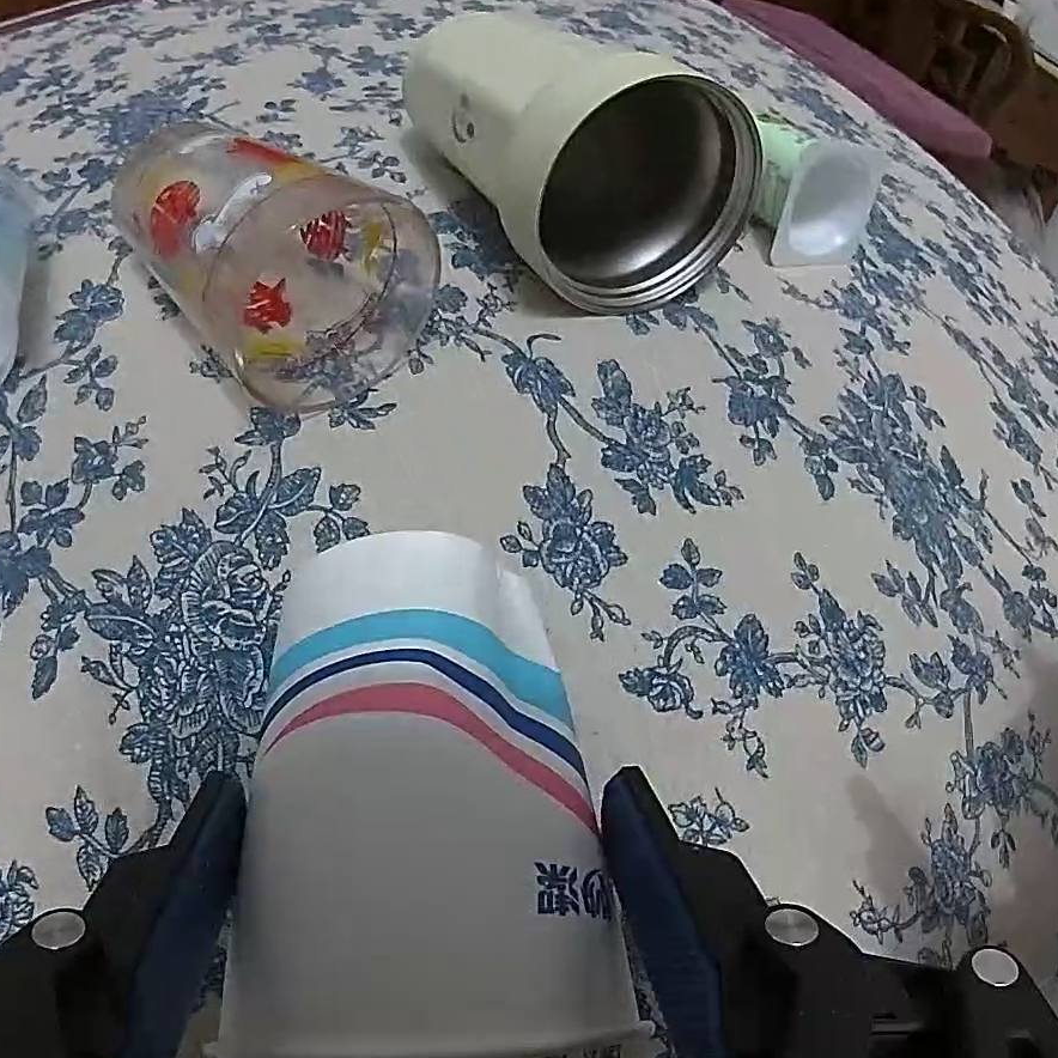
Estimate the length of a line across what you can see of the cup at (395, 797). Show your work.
Physical span ≈ 5.3 cm
Edges: (251, 800), (589, 794)
Span in the image = √((589 − 251)² + (800 − 794)²) = 338 px
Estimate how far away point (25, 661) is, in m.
0.164
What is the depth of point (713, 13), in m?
0.510
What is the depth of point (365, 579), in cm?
12.4
